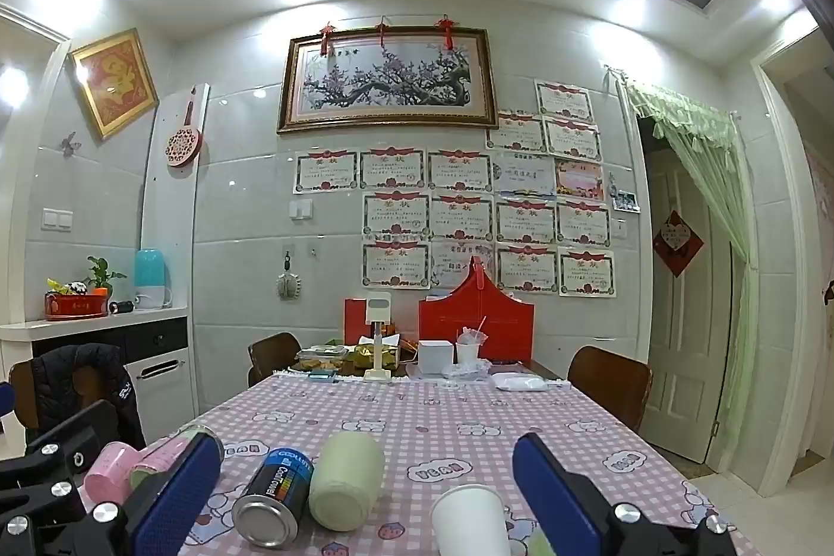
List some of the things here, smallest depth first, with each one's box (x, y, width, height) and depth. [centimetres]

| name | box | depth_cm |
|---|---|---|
| black blue can | [232, 448, 82, 101] | 29.2 |
| light green object | [308, 432, 77, 100] | 33.4 |
| black jacket | [31, 343, 115, 106] | 74.1 |
| brown chair | [567, 346, 85, 86] | 80.5 |
| white desk lamp | [364, 292, 27, 90] | 97.8 |
| white paper cup | [456, 343, 25, 21] | 105.4 |
| white box | [418, 340, 36, 35] | 105.4 |
| brown chair | [248, 332, 53, 55] | 120.3 |
| red gift box | [419, 257, 116, 105] | 121.6 |
| framed blossom painting | [277, 26, 221, 107] | 132.7 |

